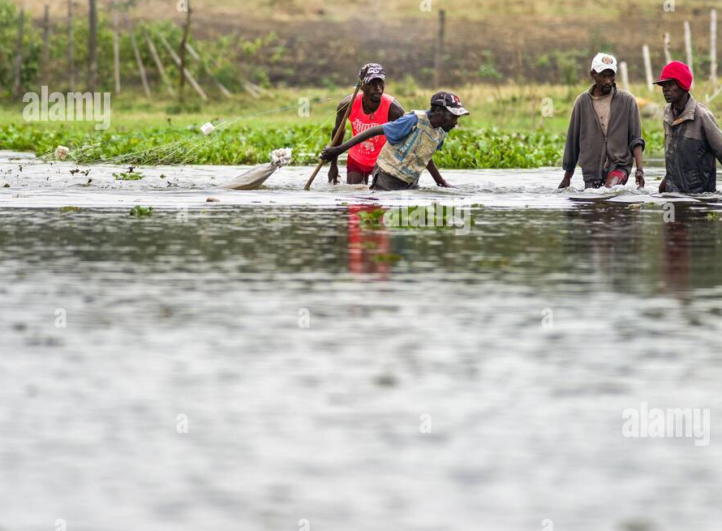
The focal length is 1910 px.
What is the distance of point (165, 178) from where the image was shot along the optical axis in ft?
69.6

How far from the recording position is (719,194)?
18.8m

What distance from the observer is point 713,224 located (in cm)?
1590

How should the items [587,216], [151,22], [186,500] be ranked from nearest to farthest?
[186,500]
[587,216]
[151,22]

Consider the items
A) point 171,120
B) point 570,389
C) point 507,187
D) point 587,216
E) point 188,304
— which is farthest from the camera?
point 171,120

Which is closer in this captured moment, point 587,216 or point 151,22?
point 587,216

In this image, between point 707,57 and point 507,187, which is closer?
point 507,187

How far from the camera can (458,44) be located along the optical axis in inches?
1745

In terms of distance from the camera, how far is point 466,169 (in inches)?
909

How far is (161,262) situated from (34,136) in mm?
13741

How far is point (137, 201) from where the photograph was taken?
18487 millimetres

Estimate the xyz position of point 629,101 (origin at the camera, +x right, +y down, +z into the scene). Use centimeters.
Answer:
(246, -150, 1737)

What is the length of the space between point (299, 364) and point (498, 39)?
122 feet

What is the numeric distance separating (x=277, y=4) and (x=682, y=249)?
1412 inches

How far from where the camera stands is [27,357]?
9.13 metres

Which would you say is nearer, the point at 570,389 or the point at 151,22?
the point at 570,389

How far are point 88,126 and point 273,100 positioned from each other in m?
7.51

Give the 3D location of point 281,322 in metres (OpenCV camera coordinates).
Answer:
(-0.42, 0.30, 10.22)

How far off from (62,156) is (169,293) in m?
12.5

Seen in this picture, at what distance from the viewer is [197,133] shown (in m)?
26.1

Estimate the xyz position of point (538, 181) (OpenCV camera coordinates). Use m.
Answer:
(1.93, -0.91, 20.67)

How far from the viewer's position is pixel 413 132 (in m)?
17.4

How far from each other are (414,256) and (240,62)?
97.6ft
